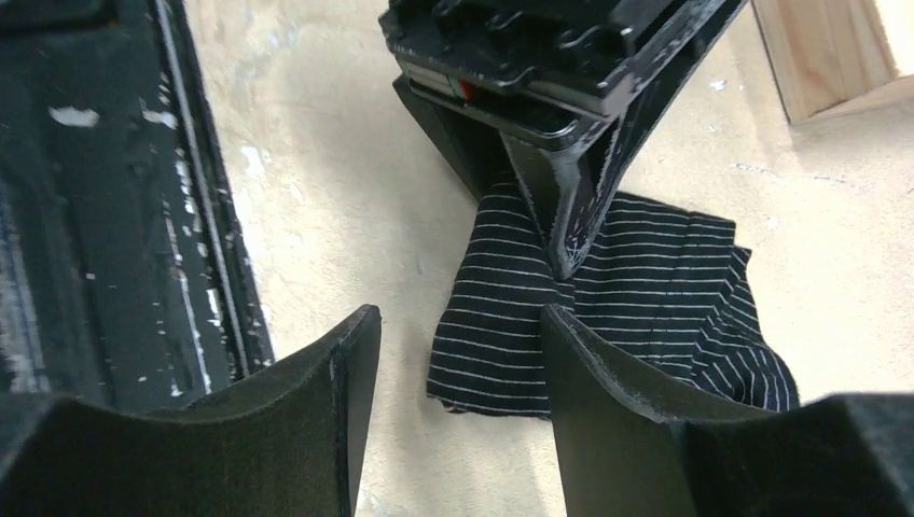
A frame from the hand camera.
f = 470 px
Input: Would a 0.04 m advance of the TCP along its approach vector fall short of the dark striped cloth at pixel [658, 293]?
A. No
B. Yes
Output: A
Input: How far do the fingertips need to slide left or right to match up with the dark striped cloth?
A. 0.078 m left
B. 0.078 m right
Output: B
